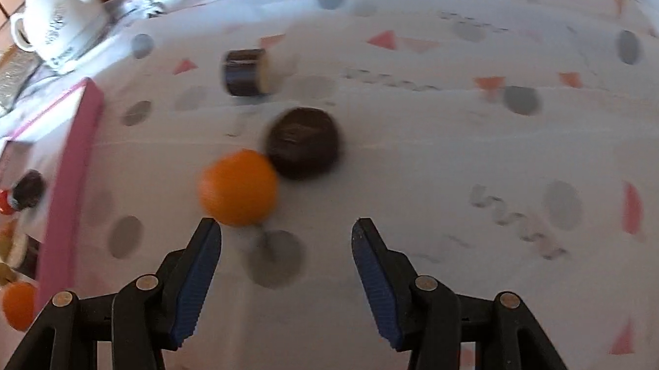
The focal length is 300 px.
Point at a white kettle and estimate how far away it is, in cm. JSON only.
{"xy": [64, 17], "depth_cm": 35.7}
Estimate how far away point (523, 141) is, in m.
0.140
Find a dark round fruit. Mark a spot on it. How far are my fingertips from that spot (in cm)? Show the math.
Where the fingertips would meet: pixel (287, 226), depth ≈ 12.9 cm
Dark round fruit: pixel (304, 141), depth ≈ 15.8 cm
Ahead = object depth − fingertip depth = 15.8 − 12.9 = 2.9 cm
Right of the fingertips ≈ 0.9 cm
Down from the fingertips ≈ -3.7 cm
Distance = √(ahead² + right² + down²) = √(2.9² + 0.9² + (-3.7)²) = 4.8 cm
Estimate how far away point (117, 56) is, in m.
0.320
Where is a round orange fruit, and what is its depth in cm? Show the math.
Pixel: (238, 187)
Edge pixels: (202, 205), (276, 175)
Span in pixels = √((276 − 202)² + (205 − 175)²) = 80 px
Physical span ≈ 4.0 cm
Depth = focal length × physical span ÷ span in pixels = 300 × 4.0 ÷ 80 = 15.0 cm
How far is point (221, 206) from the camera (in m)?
0.141
